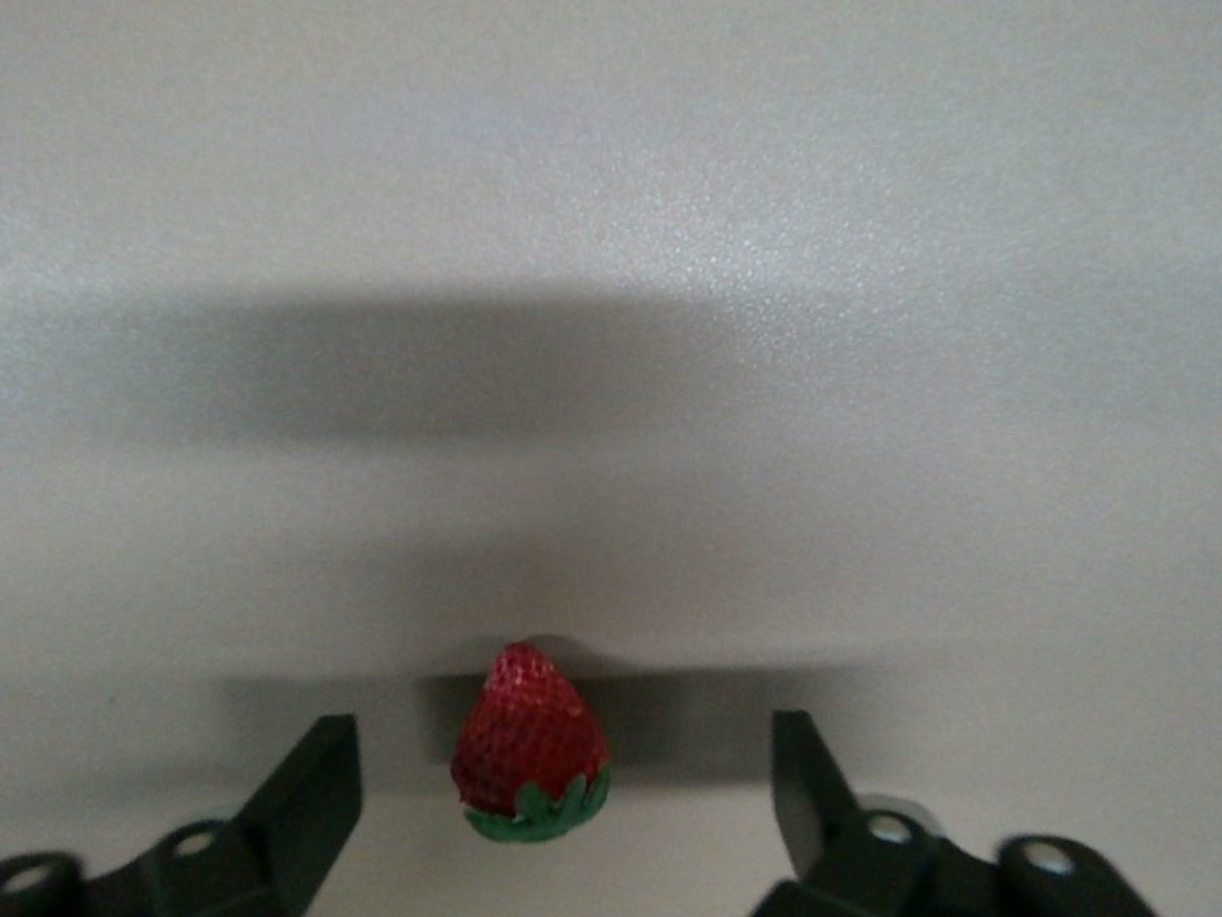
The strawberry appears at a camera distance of 5 in.
